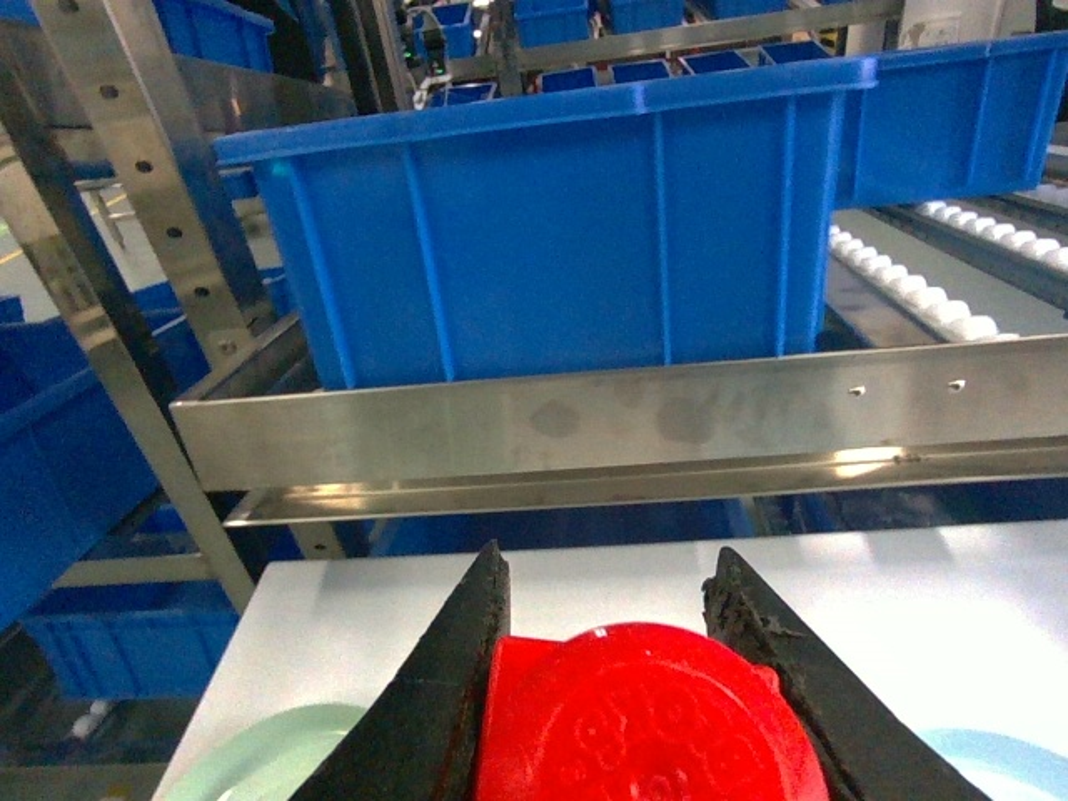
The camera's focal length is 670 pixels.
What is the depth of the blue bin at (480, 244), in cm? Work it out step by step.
True size ≈ 29.4 cm
Endpoints: (287, 267), (830, 204)
Size in the image = √((830 − 287)² + (267 − 204)²) = 547 px
Depth = focal length × true size / size in the image = 670 × 29.4 / 547 = 36.0 cm
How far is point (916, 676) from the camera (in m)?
0.410
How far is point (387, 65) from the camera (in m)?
1.016
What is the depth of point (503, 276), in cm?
36.7
